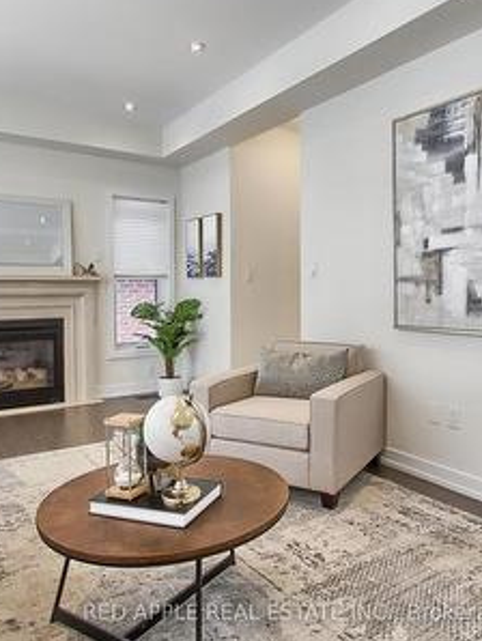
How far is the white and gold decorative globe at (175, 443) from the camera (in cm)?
164.8
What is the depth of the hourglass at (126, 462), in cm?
177.7
